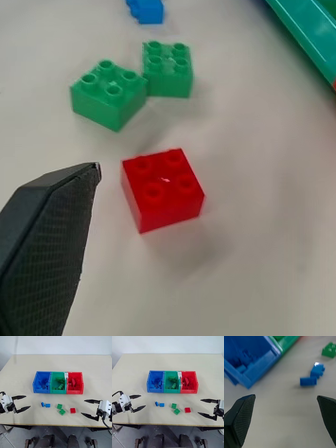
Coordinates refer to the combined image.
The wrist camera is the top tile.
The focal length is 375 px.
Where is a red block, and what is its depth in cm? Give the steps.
Pixel: (162, 189)
Opposite edges: (152, 153), (173, 223)
Size in pixels = √((173 − 152)² + (223 − 153)²) = 73 px
True size ≈ 3.5 cm
Depth = focal length × true size ÷ size in pixels = 375 × 3.5 ÷ 73 = 18.0 cm
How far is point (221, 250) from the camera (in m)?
0.179
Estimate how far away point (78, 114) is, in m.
0.221
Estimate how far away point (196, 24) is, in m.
0.306
